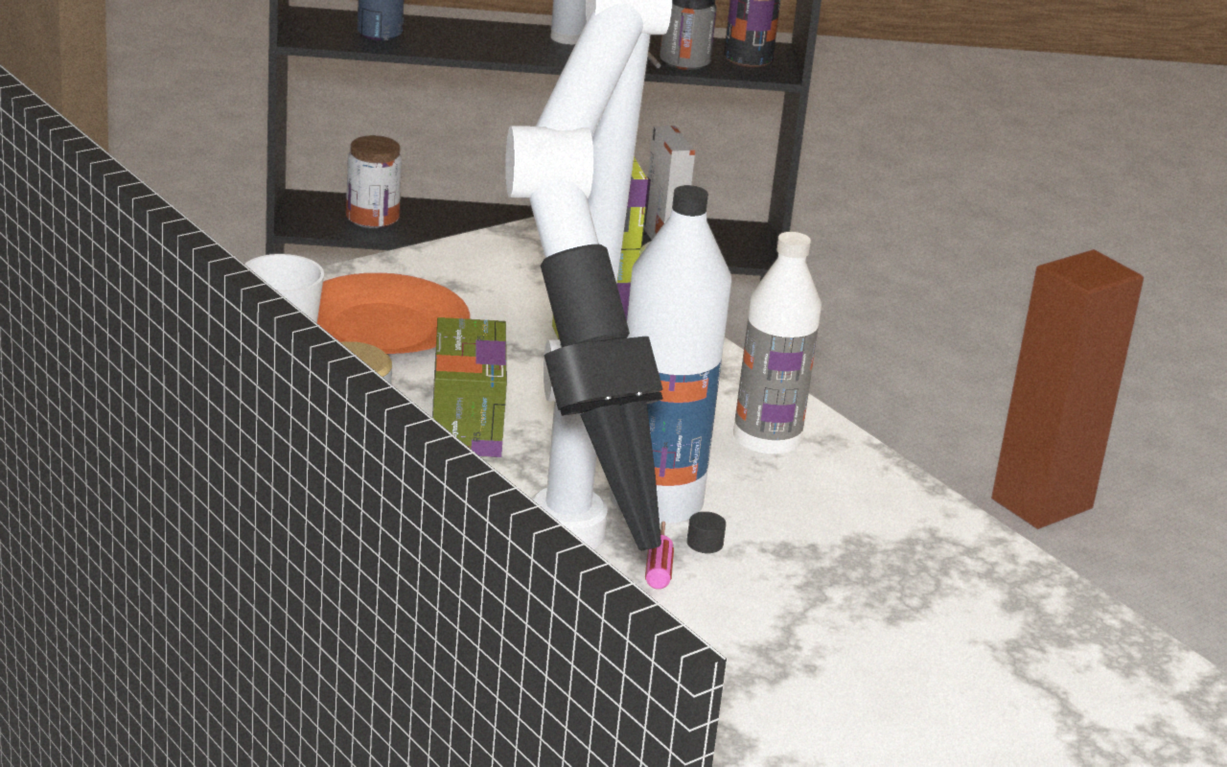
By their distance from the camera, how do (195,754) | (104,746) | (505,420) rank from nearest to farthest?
(195,754)
(104,746)
(505,420)

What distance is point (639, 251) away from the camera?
232.2 centimetres

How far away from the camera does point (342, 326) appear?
237.3cm

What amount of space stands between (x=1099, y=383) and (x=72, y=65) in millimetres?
1620

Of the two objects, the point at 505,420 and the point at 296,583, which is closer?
the point at 296,583

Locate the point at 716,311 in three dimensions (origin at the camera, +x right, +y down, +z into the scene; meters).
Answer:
(0.090, -0.063, 2.014)

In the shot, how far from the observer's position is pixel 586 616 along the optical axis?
128.8cm

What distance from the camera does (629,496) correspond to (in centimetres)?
165.9

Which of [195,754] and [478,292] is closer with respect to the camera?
[195,754]

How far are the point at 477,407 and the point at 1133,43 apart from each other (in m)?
3.584

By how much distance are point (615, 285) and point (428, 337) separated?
706 mm

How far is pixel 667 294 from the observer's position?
1.993m

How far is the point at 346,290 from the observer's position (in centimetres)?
242.5

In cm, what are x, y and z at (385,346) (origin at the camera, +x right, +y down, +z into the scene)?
(-23.1, -3.7, 234.4)

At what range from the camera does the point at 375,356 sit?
210.5cm

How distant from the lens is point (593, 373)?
5.420ft

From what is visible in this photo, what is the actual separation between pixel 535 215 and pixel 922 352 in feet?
7.840

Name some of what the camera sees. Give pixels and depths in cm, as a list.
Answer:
- plate (387, 310): 241.3 cm
- cylinder (706, 532): 205.6 cm
